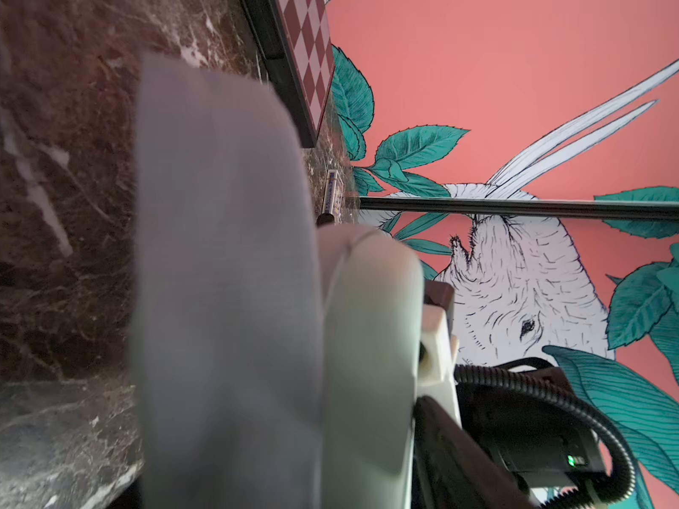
Operator: What depth does the camera see the point at (105, 441) at?
[A] 147 mm
[B] 279 mm
Robot: [A]
Operator: The point at (338, 19) — depth?
[A] 445 mm
[B] 1059 mm
[C] 288 mm
[D] 686 mm
Robot: [A]
Operator: Which is further into the scene, the point at (124, 459) or the point at (591, 232)?
[A] the point at (124, 459)
[B] the point at (591, 232)
Robot: [B]
Operator: In this picture, how far from the camera is the point at (574, 47)?
[A] 470 mm
[B] 879 mm
Robot: [A]
